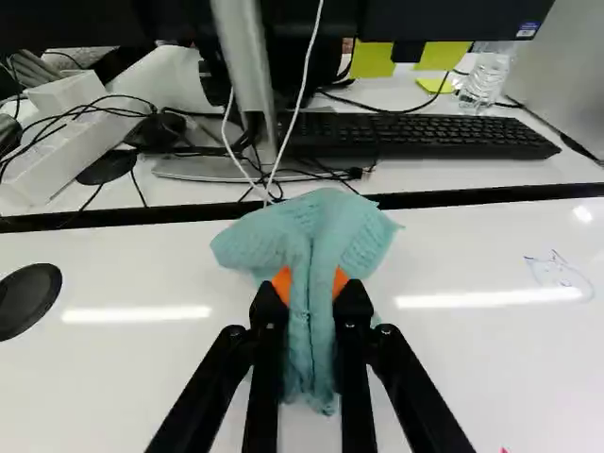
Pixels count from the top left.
How far away does point column 505, row 160 sit from the point where this was shot?
(1) 174 mm (2) 120 mm (3) 361 mm (4) 250 mm
3
I'd like to know which is nearer the camera: point column 562, row 125 or point column 145, row 321.
(1) point column 562, row 125 (2) point column 145, row 321
2
Need depth of point column 458, row 192 from the camera.
(1) 177 mm (2) 322 mm
2
Point column 282, row 96 is how far from the camera?
(1) 253 mm (2) 426 mm
2
How far is point column 458, row 192 located from point column 207, row 330?
(1) 224 mm (2) 361 mm
2
Which one is deeper in the image, point column 485, row 145 or point column 207, row 330?
(1) point column 207, row 330 (2) point column 485, row 145
2
